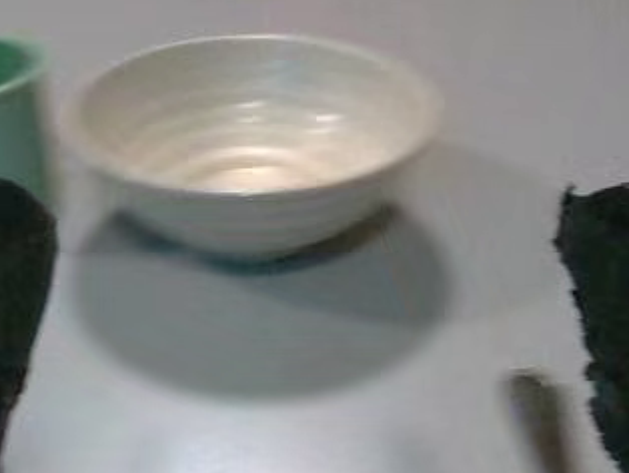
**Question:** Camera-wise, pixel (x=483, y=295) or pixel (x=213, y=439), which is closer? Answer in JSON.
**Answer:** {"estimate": "pixel (x=213, y=439)"}

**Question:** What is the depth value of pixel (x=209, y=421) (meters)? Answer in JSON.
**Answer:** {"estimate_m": 0.276}

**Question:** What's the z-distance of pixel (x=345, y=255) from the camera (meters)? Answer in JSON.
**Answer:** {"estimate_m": 0.355}

